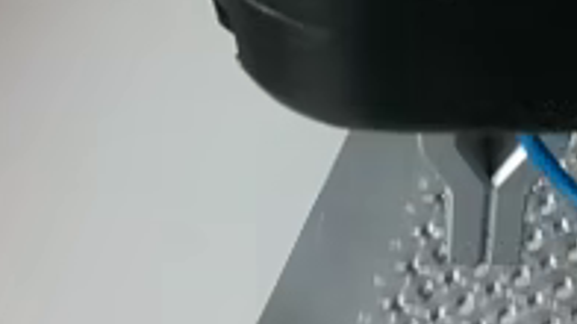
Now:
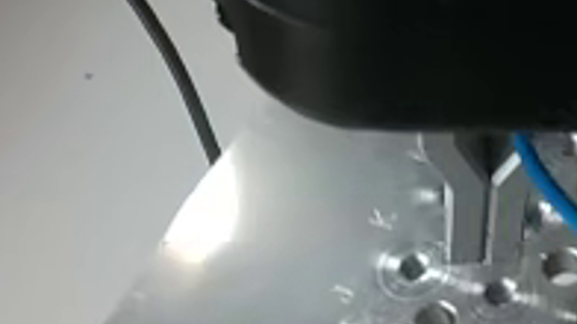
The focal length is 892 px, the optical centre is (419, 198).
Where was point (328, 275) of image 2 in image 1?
out of view
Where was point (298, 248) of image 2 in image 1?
out of view
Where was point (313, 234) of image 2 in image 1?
out of view
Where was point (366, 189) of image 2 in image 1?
out of view
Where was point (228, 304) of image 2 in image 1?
out of view
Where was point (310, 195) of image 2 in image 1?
out of view
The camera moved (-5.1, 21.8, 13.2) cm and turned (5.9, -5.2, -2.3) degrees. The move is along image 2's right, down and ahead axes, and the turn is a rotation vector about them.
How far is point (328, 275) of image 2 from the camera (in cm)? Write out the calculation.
Match in image 1: out of view, so can't triangulate
Depth ≈ 19.6 cm
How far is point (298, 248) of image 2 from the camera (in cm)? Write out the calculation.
Match in image 1: out of view, so can't triangulate
Depth ≈ 20.2 cm
